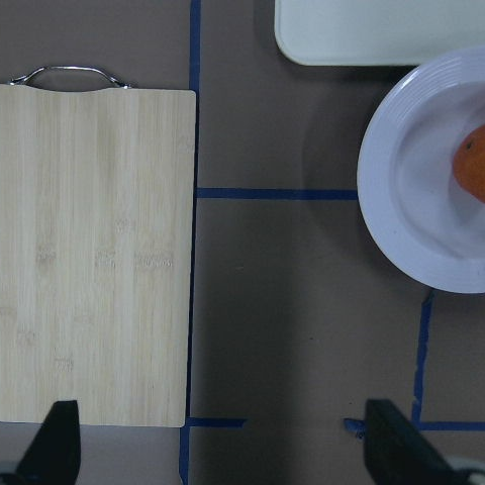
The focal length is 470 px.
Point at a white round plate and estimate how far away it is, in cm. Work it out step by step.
Location: (431, 227)
Opposite edges: (429, 61), (429, 285)
Apparent size = 285 - 61 = 224 px
Physical size ~ 20.2 cm
Distance from the camera = focal length * physical size / apparent size = 470 * 20.2 / 224 = 42.4 cm
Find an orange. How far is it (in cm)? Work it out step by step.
Location: (478, 156)
Opposite edges: (477, 128), (477, 198)
Apparent size = 198 - 128 = 70 px
Physical size ~ 6.3 cm
Distance from the camera = focal length * physical size / apparent size = 470 * 6.3 / 70 = 42.3 cm
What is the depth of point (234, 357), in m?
0.47
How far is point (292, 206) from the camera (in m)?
0.46
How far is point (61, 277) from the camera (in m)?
0.45
